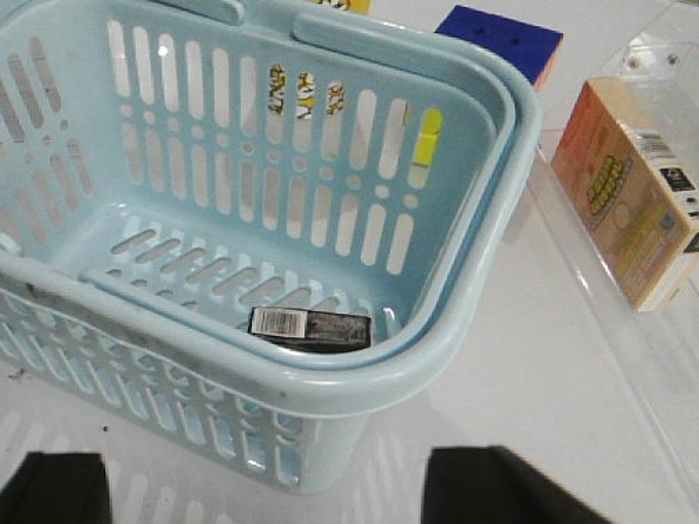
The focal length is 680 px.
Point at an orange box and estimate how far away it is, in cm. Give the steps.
Pixel: (630, 187)
Endpoints: (579, 97), (685, 280)
Span in the image = √((685 − 579)² + (280 − 97)²) = 211 px
Actual span ≈ 15.7 cm
Depth = focal length × actual span ÷ span in the image = 680 × 15.7 ÷ 211 = 50.6 cm
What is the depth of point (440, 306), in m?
0.256
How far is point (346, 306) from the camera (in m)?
0.479
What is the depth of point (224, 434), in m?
0.396
